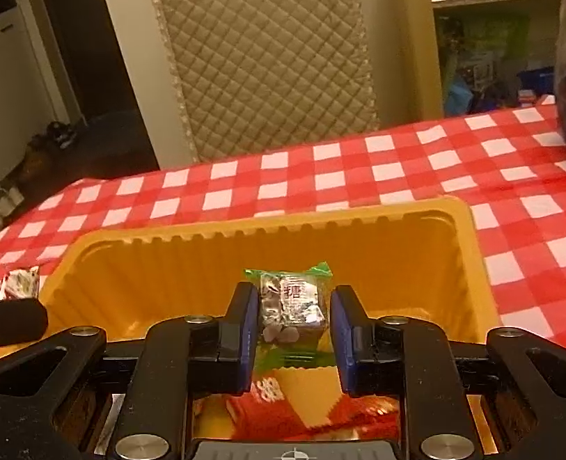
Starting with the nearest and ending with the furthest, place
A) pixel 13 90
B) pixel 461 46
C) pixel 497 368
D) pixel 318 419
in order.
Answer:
pixel 497 368, pixel 318 419, pixel 461 46, pixel 13 90

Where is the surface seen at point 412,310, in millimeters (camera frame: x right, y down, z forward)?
(82, 53, 324)

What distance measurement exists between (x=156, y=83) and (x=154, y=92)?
0.090ft

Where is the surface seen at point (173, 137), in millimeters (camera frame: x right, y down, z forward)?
(-310, -258, 1436)

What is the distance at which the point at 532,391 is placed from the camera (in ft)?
0.228

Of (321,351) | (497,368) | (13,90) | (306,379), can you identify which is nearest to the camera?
(497,368)

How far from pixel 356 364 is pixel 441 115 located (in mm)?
923

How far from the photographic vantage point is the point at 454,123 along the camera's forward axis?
0.519 meters

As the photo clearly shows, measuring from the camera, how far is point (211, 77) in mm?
1074

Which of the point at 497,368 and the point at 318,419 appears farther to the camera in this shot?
the point at 318,419

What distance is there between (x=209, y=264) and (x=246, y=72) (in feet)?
2.648

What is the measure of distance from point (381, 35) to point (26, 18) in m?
2.409

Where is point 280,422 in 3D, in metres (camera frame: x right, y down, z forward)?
(-0.002, 0.102, 0.261)

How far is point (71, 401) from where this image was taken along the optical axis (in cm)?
7.3

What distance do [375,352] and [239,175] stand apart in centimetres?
44.5

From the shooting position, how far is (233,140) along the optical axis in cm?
114.4

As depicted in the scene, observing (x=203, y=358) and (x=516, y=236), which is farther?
(x=516, y=236)

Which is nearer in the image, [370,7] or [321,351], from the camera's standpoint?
[321,351]

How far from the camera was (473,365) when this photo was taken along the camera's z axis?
3.56 inches

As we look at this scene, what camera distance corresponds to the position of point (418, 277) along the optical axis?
0.317 metres

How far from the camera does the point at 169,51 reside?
104.1 centimetres

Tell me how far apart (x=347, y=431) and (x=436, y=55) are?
80.5cm

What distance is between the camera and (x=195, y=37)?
3.383 feet
